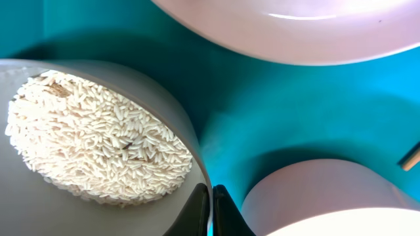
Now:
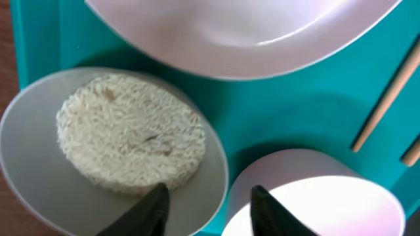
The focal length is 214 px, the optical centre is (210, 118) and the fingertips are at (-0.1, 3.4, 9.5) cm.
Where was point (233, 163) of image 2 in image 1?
[244, 173]
